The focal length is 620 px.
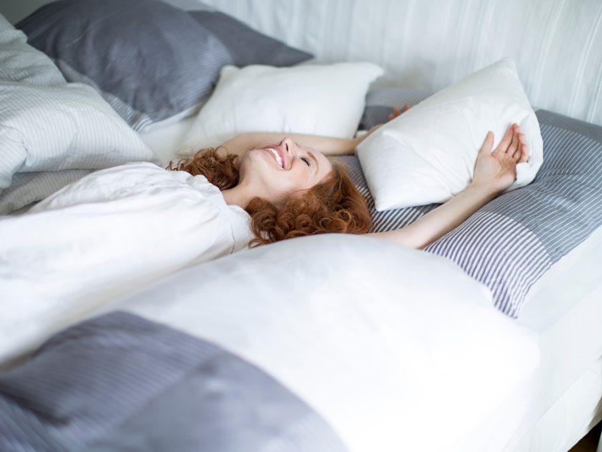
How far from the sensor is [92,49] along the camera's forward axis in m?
1.99

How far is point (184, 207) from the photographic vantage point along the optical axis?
1.21m

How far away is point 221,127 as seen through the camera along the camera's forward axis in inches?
71.7

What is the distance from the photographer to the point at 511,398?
3.49ft

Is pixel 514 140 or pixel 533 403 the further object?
pixel 514 140

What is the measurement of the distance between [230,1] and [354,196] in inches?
52.2

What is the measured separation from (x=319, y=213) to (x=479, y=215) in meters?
0.36

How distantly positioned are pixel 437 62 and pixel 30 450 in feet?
5.24

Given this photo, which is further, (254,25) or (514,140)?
(254,25)

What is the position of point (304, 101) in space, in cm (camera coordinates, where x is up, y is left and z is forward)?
(36, -1, 179)

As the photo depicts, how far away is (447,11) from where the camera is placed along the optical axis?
1826 mm

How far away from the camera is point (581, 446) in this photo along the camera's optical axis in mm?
1559

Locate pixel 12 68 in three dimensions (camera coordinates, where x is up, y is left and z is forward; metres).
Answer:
(0.44, 0.80, 1.74)

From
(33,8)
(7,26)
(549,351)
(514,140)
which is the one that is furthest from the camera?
(33,8)

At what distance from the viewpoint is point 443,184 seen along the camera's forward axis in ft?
4.56

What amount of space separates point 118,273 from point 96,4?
1.38 meters

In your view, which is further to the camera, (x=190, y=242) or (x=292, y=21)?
(x=292, y=21)

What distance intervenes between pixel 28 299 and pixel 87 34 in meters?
1.31

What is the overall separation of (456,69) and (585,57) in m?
0.39

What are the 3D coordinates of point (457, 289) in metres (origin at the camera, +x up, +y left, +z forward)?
(-0.10, -0.25, 0.97)

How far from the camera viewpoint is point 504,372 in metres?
0.94

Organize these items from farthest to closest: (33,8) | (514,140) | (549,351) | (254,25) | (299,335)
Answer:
(33,8)
(254,25)
(514,140)
(549,351)
(299,335)

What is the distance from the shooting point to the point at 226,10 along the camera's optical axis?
96.2 inches
